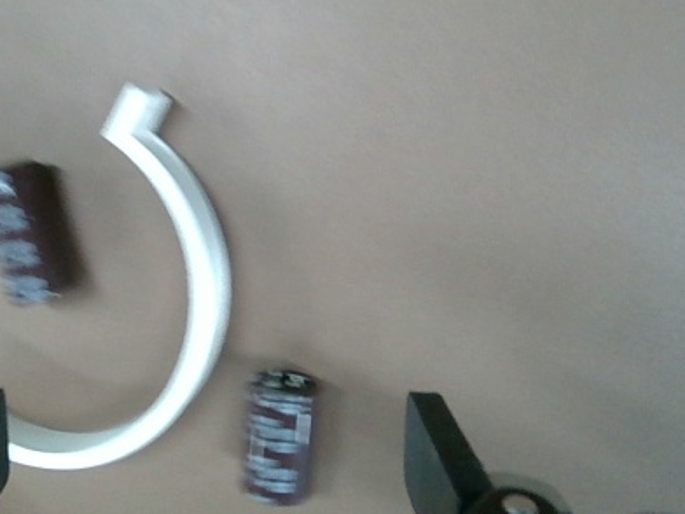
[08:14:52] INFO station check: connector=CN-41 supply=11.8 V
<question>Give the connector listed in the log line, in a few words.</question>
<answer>Connector CN-41</answer>
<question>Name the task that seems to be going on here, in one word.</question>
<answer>Sorting</answer>
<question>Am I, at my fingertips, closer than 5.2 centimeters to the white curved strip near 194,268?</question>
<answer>nope</answer>
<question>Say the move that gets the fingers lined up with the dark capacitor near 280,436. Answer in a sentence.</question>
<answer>Along its own axes, the gripper should go toward the dark capacitor near 280,436 by 2.3 centimeters right and 5.1 centimeters down.</answer>
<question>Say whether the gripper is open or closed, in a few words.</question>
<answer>It is open.</answer>
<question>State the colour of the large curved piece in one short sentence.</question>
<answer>The curved piece is white.</answer>
